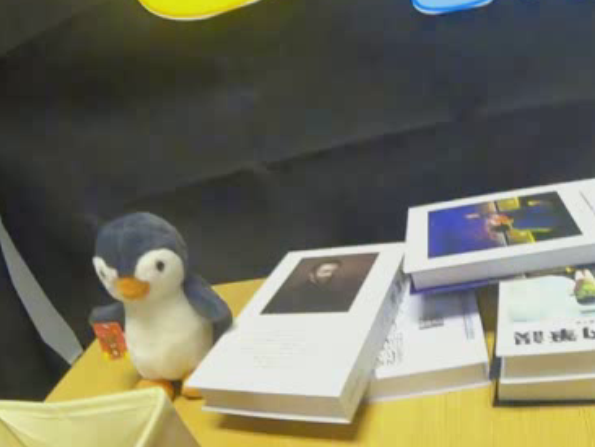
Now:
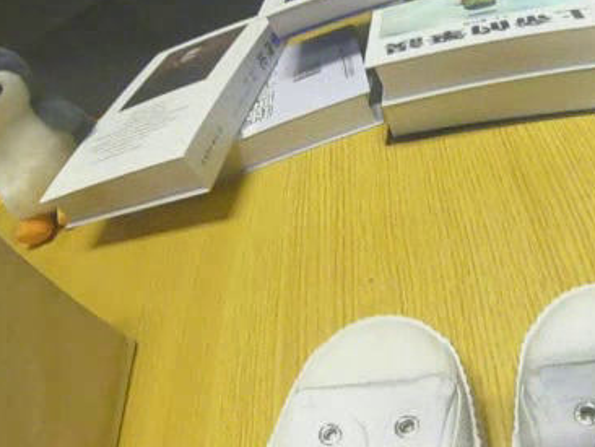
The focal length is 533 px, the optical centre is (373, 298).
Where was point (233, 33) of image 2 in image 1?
[366, 258]
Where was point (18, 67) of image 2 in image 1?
[178, 246]
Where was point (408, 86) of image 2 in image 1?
[523, 371]
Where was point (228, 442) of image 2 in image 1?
out of view
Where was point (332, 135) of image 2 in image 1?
[448, 387]
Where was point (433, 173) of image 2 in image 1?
[528, 438]
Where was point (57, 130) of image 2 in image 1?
[202, 316]
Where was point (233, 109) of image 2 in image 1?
[370, 349]
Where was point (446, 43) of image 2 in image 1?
[562, 343]
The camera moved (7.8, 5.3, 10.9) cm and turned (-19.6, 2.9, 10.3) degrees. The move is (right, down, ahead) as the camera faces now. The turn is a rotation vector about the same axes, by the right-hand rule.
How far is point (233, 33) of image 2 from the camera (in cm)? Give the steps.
Match in image 1: (366, 258)
Lens distortion: too large to triangulate
Depth ≈ 48.2 cm
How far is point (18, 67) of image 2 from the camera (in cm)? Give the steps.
Match in image 1: (178, 246)
Lens distortion: too large to triangulate
Depth ≈ 37.3 cm
